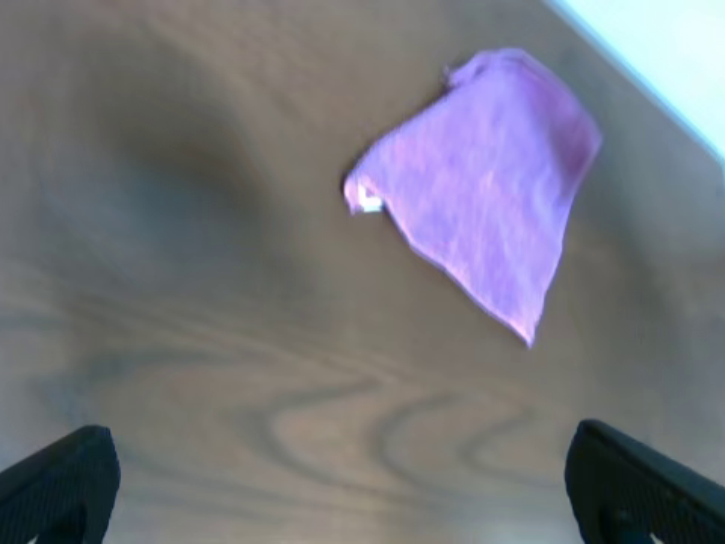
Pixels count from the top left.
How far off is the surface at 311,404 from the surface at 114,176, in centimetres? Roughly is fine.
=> 19 centimetres.
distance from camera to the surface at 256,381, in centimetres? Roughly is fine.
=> 30 centimetres.
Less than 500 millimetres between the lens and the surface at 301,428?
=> Yep.
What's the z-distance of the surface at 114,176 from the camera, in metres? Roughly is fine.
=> 0.27 metres.
